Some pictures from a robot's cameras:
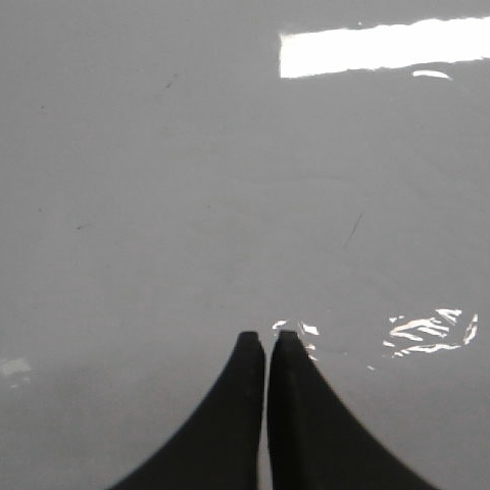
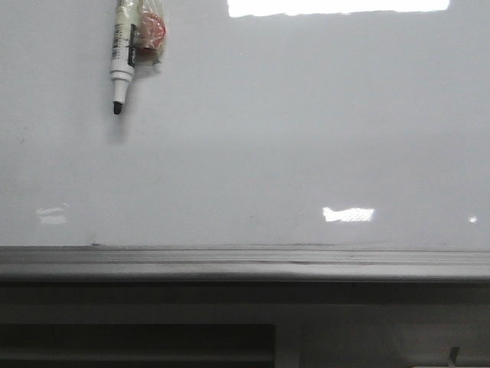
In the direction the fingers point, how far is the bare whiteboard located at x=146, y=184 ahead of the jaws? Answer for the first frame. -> roughly 111 mm
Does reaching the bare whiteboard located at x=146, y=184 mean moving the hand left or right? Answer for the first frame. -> left
